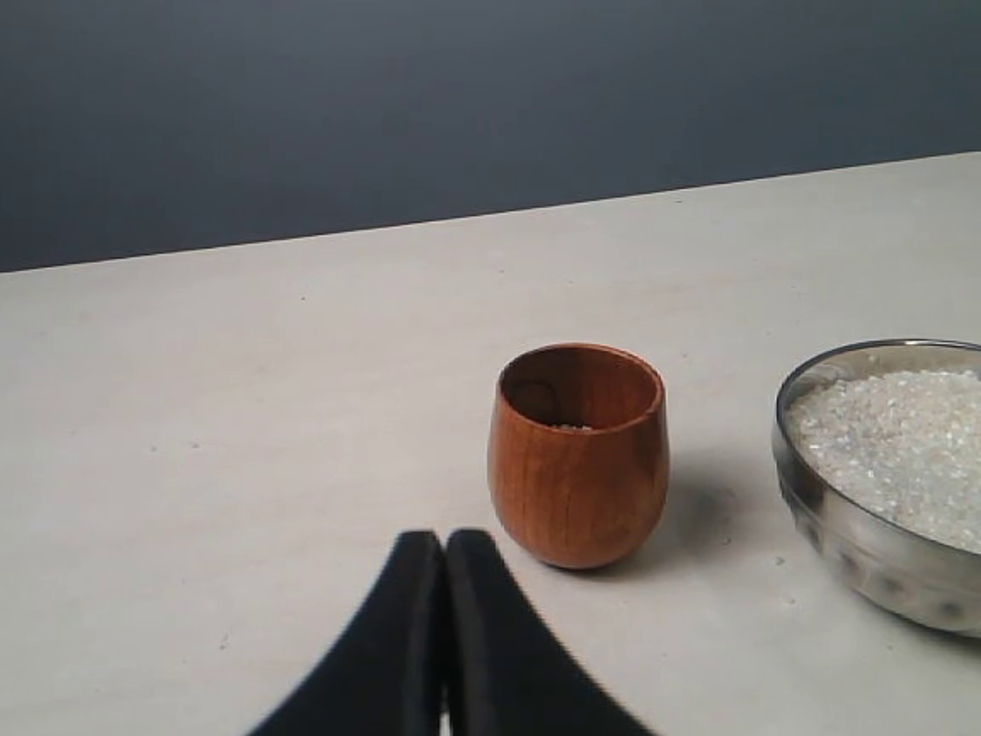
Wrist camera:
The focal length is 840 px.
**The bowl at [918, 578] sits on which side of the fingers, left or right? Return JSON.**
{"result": "right"}

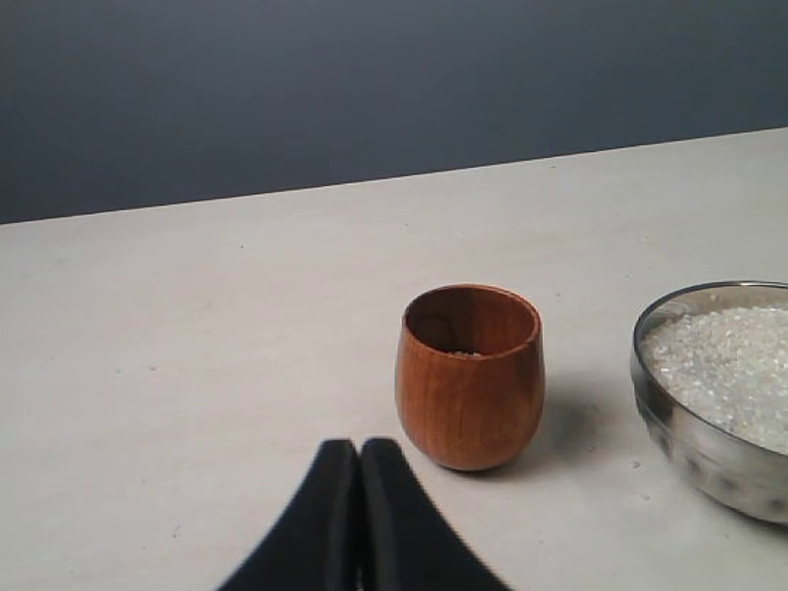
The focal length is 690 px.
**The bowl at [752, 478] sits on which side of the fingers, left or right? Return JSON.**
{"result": "right"}

